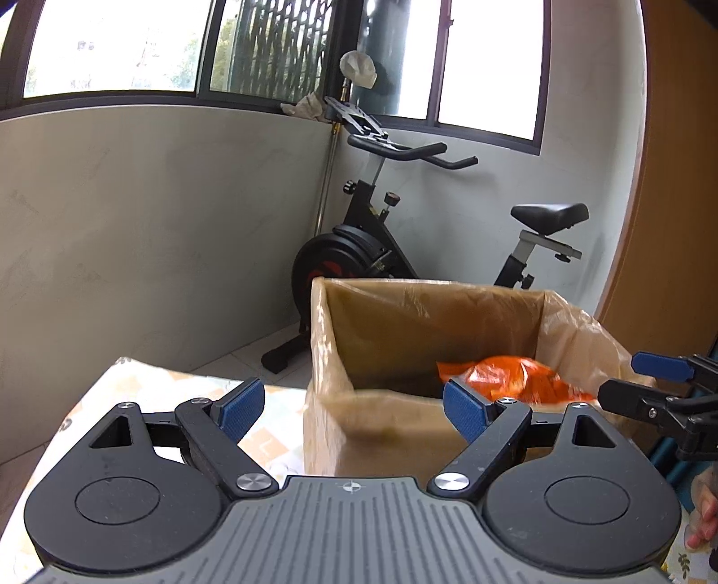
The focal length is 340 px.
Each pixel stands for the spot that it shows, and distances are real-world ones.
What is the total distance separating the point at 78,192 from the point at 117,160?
14.5cm

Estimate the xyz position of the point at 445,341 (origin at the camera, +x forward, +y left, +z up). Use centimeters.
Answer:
(36.2, -10.3, -4.2)

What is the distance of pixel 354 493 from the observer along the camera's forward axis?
0.054 meters

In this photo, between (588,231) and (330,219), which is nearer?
(588,231)

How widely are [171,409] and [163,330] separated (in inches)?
29.94

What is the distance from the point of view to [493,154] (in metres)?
1.071

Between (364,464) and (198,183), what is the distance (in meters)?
1.067

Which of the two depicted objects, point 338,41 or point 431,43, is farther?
point 338,41

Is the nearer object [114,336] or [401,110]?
[114,336]

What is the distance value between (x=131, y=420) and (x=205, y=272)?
1.159m

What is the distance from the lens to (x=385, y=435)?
163mm

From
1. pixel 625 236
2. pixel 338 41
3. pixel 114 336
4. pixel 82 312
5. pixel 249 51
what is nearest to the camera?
pixel 625 236

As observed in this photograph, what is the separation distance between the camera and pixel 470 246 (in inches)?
47.88

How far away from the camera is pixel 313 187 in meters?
1.429

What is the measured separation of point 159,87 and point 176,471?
126.0cm

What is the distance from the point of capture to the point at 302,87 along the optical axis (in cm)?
137.0

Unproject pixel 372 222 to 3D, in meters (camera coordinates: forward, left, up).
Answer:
(1.141, -0.069, 0.281)

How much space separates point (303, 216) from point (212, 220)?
0.463 metres

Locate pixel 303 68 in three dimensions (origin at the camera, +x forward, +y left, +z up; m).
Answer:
(1.337, 0.241, 1.144)

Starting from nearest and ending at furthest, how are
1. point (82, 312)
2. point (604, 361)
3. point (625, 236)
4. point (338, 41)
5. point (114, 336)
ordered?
point (604, 361), point (625, 236), point (82, 312), point (114, 336), point (338, 41)

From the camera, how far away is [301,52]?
1299 millimetres

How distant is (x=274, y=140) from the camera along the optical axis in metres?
1.163

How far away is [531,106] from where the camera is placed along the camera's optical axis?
102.9 cm
